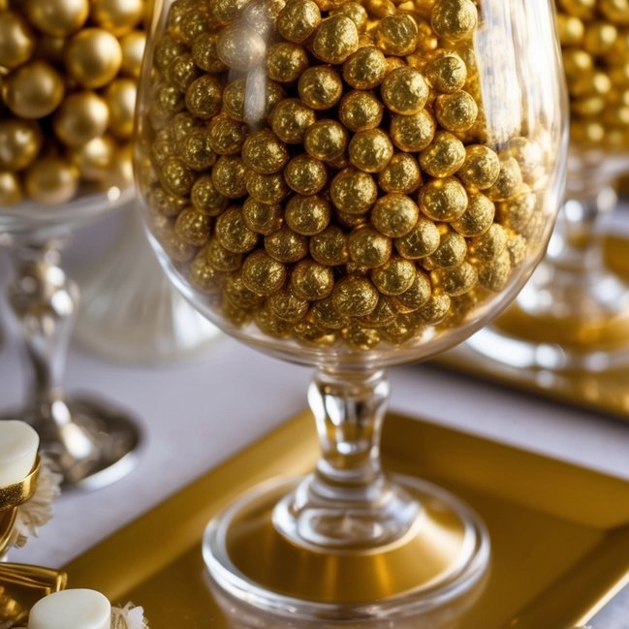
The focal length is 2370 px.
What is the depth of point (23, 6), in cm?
61.9
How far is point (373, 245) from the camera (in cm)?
55.1
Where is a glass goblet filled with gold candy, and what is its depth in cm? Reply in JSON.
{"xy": [354, 180], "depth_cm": 54.8}
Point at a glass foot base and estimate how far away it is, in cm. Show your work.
Location: (346, 572)
Edge pixels: (205, 562), (487, 557)
Size in pixels = √((487 − 205)² + (562 − 557)²) = 282 px
Real size ≈ 7.3 cm
Depth = focal length × real size ÷ size in pixels = 2370 × 7.3 ÷ 282 = 61.4 cm
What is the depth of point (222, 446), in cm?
67.9
